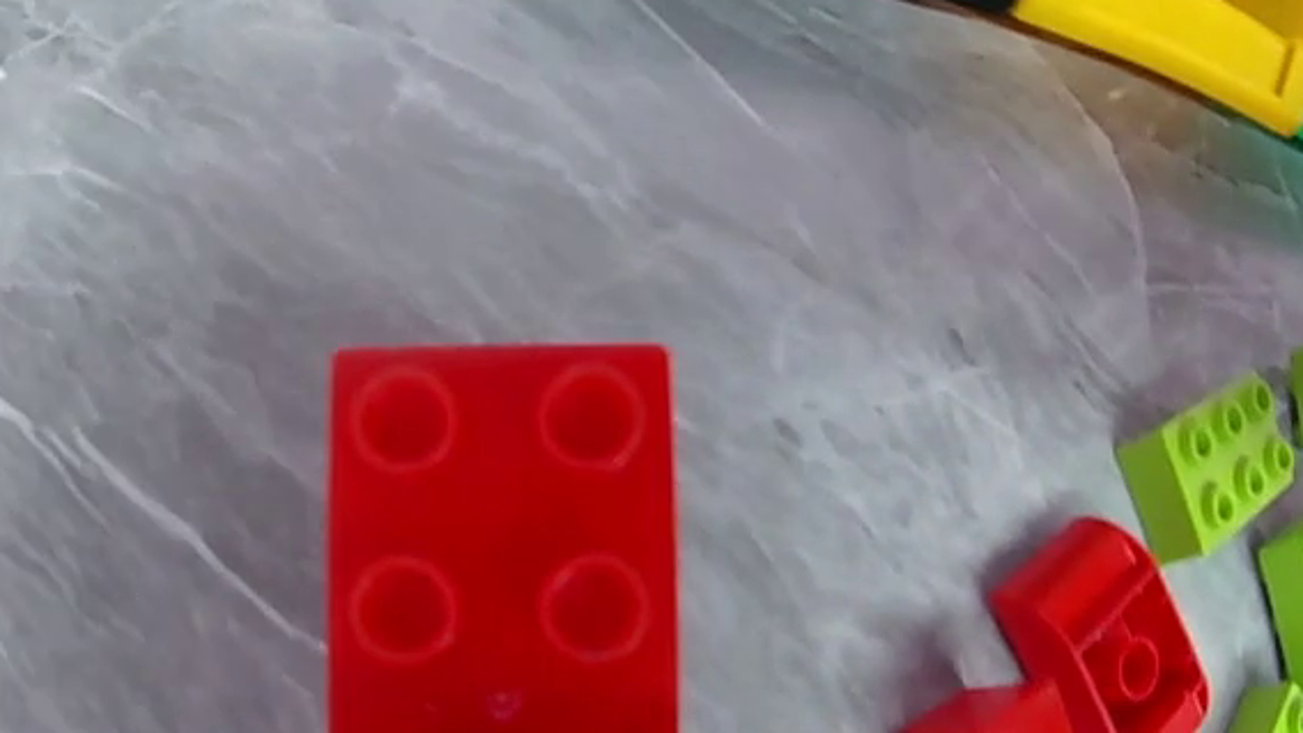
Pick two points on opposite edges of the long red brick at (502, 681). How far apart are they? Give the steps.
Real size ~ 3.0 cm
Edge pixels: (327, 681), (679, 681)
Size in pixels = 679 - 327 = 352 px
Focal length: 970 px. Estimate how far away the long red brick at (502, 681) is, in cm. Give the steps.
Distance from the camera = focal length * real size / size in pixels = 970 * 3.0 / 352 = 8.3 cm
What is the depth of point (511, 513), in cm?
8.2
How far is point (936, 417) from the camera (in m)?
0.193
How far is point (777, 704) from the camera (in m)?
0.171
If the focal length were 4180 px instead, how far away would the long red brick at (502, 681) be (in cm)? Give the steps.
Distance from the camera = focal length * real size / size in pixels = 4180 * 3.0 / 352 = 35.6 cm
